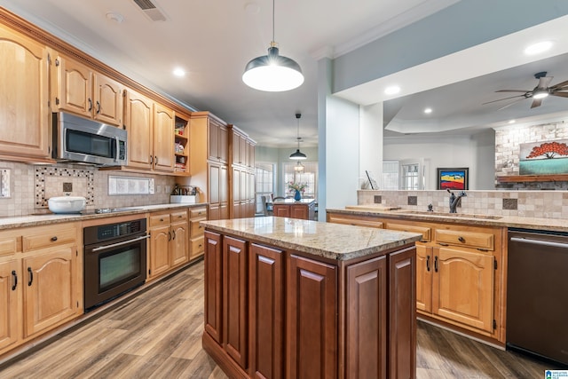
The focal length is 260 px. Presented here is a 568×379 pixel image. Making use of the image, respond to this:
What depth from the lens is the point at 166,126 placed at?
384 centimetres

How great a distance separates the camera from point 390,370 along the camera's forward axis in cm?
119

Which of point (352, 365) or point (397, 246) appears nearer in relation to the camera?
point (352, 365)

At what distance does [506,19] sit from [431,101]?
1.19m

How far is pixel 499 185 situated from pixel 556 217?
491mm

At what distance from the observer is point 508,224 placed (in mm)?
1866

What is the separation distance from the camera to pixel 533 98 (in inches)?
93.6

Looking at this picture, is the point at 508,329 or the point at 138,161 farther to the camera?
the point at 138,161

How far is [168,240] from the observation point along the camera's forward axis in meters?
3.41

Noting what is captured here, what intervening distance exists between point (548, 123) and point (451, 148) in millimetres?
762

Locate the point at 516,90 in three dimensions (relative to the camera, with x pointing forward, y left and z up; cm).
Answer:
(241, -212, 90)

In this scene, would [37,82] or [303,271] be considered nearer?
[303,271]

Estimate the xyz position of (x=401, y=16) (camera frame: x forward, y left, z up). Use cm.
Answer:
(234, -104, 153)

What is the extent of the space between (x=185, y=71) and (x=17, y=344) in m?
3.13

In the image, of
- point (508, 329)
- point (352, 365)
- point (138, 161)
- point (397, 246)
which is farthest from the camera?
point (138, 161)

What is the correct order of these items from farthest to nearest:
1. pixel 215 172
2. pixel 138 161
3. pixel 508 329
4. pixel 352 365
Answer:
pixel 215 172 → pixel 138 161 → pixel 508 329 → pixel 352 365

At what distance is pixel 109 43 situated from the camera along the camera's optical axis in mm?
2779

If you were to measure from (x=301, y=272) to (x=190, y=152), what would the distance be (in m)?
3.78

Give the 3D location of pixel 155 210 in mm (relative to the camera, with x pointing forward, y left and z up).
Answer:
(3182, 1543, -256)

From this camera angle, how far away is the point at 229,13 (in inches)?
91.0

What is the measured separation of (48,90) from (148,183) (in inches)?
73.3

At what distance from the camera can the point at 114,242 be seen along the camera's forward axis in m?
2.60

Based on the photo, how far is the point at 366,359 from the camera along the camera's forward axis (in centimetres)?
108
